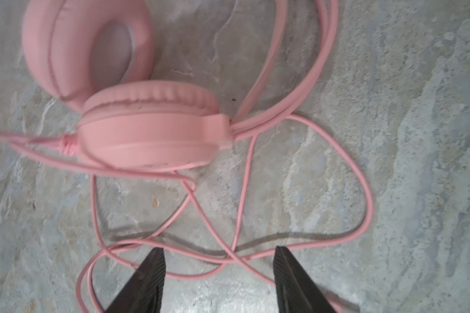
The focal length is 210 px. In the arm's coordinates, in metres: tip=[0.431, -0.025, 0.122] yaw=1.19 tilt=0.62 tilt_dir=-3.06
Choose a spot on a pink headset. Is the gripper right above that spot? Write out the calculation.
Pink headset: at (156, 127)
Going straight down, the gripper lands at: (250, 206)
Gap right in the image ≈ -0.036 m
Gap up in the image ≈ 0.057 m
Image right, in the arm's axes = (cos(yaw), sin(yaw)) = (cos(1.19), sin(1.19)) = (0.372, 0.928)
Image up, in the arm's axes = (-sin(yaw), cos(yaw)) = (-0.928, 0.372)
Move = gap right · image right + gap up · image up = -0.036 · (0.372, 0.928) + 0.057 · (-0.928, 0.372) = (-0.066, -0.012) m
Target = tip + move = (0.431, -0.025) + (-0.066, -0.012) = (0.365, -0.037) m
Length of the move = √((-0.066)² + (-0.012)²) = 0.067 m
Lined up (within 0.02 m)? 0.067 ≥ 0.02, so no
